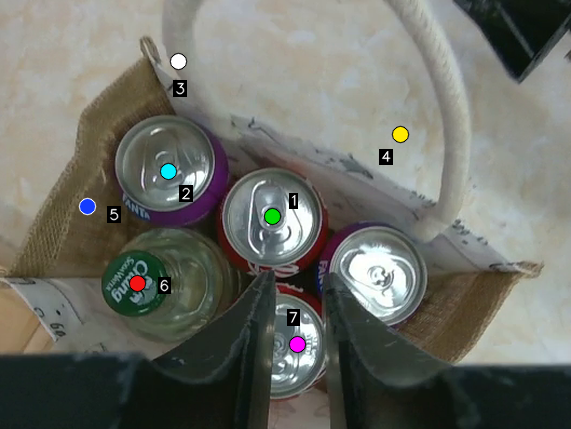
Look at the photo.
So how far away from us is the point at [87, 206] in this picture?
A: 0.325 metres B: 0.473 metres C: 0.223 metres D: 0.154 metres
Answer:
C
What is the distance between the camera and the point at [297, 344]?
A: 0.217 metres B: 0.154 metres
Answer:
A
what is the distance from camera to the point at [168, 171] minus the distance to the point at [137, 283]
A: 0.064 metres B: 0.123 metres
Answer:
A
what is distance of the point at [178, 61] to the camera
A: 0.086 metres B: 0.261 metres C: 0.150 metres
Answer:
C
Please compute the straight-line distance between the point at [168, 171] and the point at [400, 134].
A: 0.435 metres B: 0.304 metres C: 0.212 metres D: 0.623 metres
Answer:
C
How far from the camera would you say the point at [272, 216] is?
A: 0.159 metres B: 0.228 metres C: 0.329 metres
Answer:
B
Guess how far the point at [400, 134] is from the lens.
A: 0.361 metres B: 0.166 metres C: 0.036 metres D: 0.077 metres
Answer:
A
